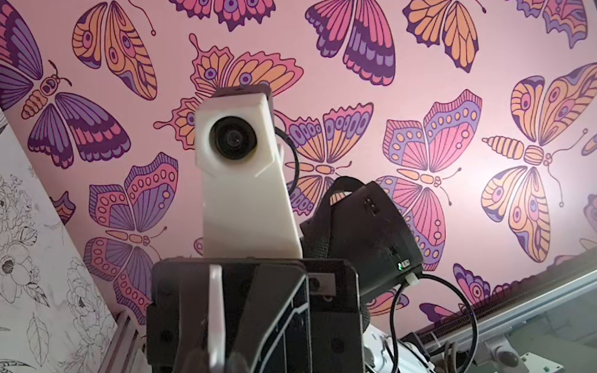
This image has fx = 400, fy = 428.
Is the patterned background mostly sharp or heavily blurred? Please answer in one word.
Sharp
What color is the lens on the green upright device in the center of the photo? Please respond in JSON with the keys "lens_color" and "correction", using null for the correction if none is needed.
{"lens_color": "black", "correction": "The upright device is white, not green."}
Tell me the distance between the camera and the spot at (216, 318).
4.0in
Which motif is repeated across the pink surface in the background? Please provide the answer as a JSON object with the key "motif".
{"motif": "butterflies"}
